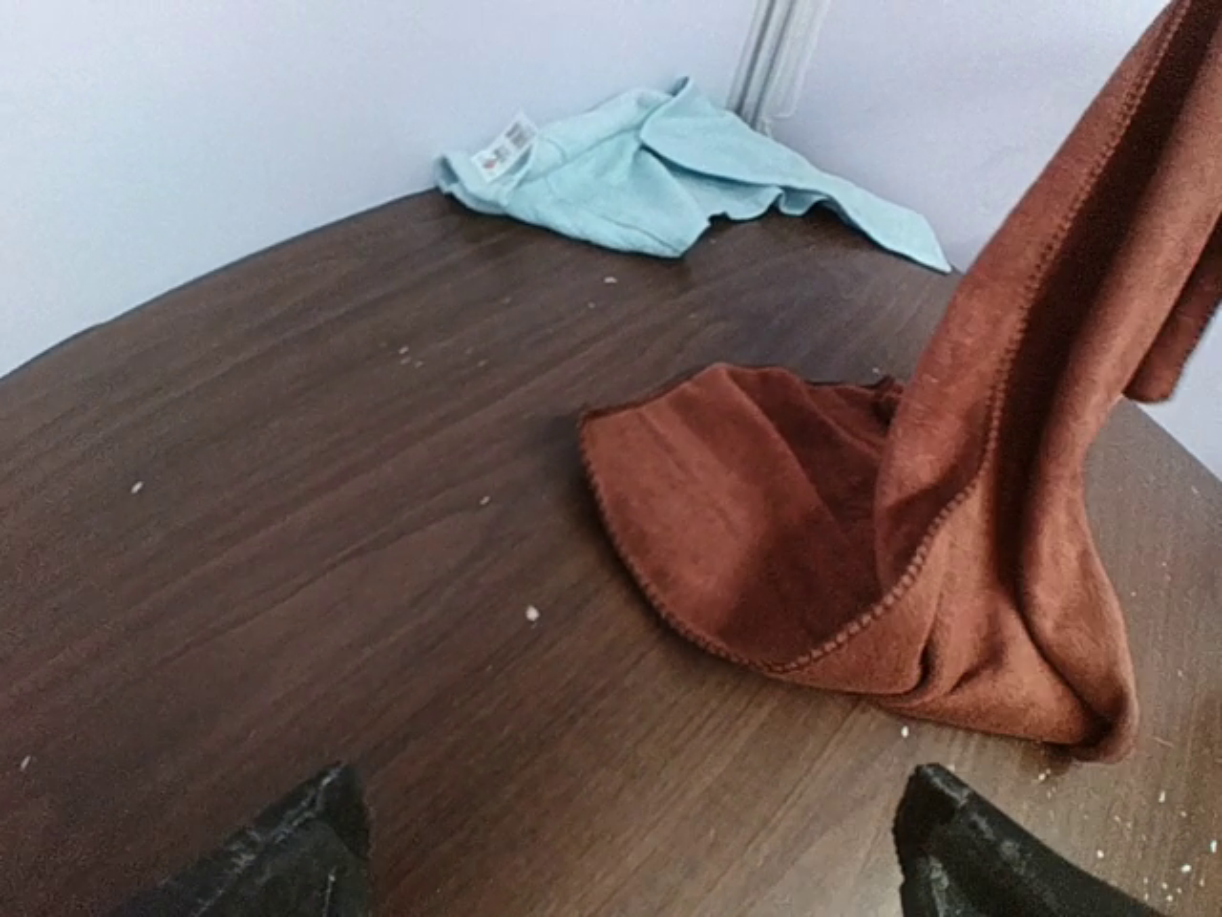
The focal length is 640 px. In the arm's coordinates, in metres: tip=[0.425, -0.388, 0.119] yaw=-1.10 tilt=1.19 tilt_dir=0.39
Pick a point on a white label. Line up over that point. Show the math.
White label: at (499, 157)
Spot straight below the gripper: (568, 885)
Offset right in the picture ~ -0.083 m
Offset up in the picture ~ 0.395 m
Picture right, in the arm's axes = (cos(yaw), sin(yaw)) = (cos(-1.10), sin(-1.10)) = (0.454, -0.891)
Picture up, in the arm's axes = (-sin(yaw), cos(yaw)) = (0.891, 0.454)
Move = offset right * picture right + offset up * picture up = -0.083 * (0.454, -0.891) + 0.395 * (0.891, 0.454) = (0.314, 0.253) m
Target = tip + move = (0.425, -0.388) + (0.314, 0.253) = (0.739, -0.135) m
Length of the move = sqrt(0.314**2 + 0.253**2) = 0.403 m
Lined up to begin with (within 0.02 m)? 0.403 >= 0.02, so no
